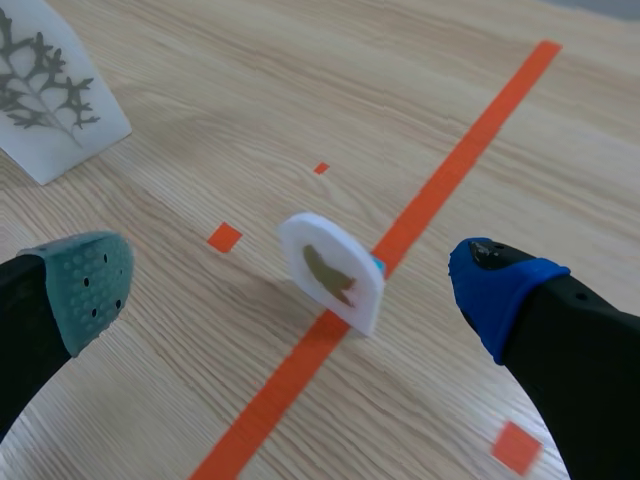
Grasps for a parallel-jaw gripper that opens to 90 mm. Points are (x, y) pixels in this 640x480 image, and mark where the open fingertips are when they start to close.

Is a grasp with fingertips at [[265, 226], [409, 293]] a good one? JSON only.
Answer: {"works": true}

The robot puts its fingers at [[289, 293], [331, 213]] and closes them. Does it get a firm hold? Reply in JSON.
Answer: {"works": true}

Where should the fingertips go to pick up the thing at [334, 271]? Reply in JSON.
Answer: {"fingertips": [[304, 294], [359, 230]]}

